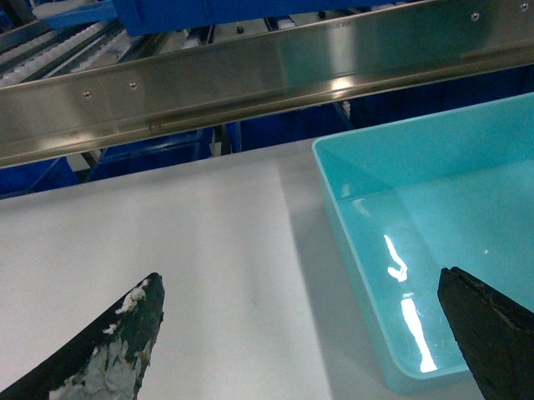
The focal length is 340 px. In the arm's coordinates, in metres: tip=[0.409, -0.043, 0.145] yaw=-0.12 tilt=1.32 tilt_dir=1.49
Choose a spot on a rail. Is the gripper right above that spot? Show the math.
Rail: at (251, 83)
Spot straight below the gripper: below the picture
Error right in the picture ≈ -0.051 m
Error up in the picture ≈ 0.353 m
Picture right, in the arm's axes = (cos(yaw), sin(yaw)) = (cos(-0.12), sin(-0.12)) = (0.993, -0.120)
Picture up, in the arm's axes = (-sin(yaw), cos(yaw)) = (0.120, 0.993)
Move = error right · picture right + error up · picture up = -0.051 · (0.993, -0.120) + 0.353 · (0.120, 0.993) = (-0.008, 0.357) m
New position = tip + move = (0.409, -0.043) + (-0.008, 0.357) = (0.401, 0.314) m
Distance to move = √((-0.008)² + 0.357²) = 0.357 m
Lined up (within 0.02 m)? 0.357 ≥ 0.02, so no
